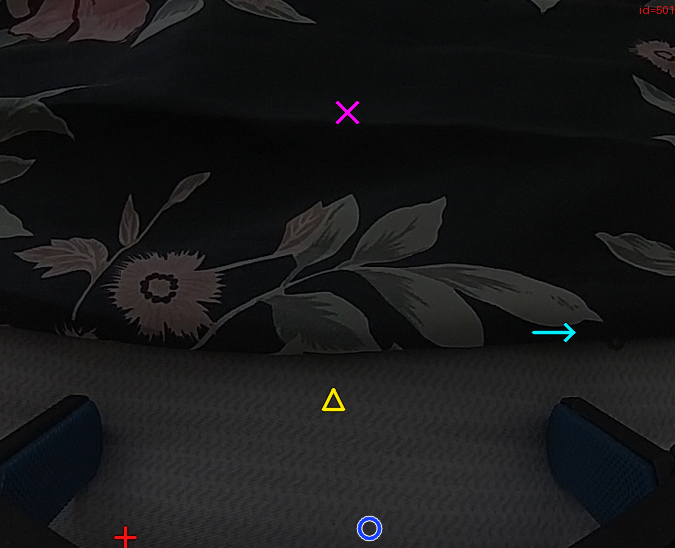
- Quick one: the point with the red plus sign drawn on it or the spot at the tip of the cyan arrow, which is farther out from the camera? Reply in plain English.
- the spot at the tip of the cyan arrow
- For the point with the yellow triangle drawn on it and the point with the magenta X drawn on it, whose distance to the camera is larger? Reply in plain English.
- That would be the point with the magenta X drawn on it.
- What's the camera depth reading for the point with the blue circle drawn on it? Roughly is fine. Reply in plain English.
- Somewhere near 14 cm.
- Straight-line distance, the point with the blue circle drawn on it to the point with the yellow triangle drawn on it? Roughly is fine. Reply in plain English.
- Looks like 3 cm.
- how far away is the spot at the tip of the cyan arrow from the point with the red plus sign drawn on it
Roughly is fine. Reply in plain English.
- 11 cm
